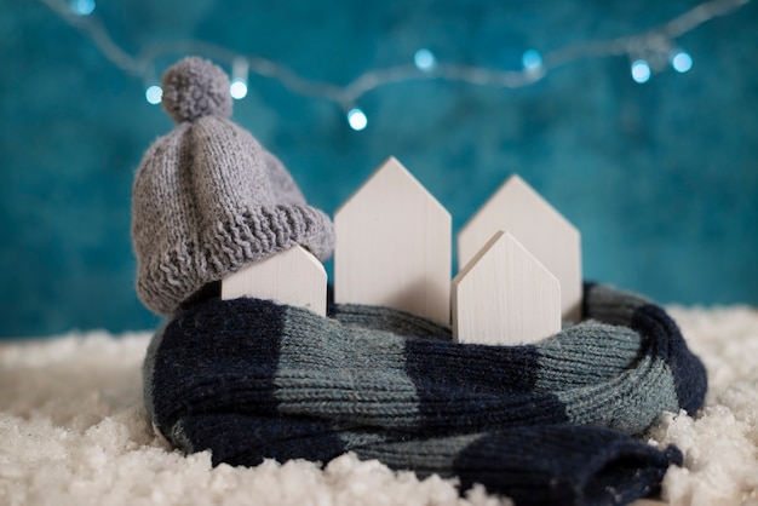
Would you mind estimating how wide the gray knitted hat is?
142 millimetres
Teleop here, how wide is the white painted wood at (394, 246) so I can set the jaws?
82 millimetres
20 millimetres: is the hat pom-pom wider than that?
yes
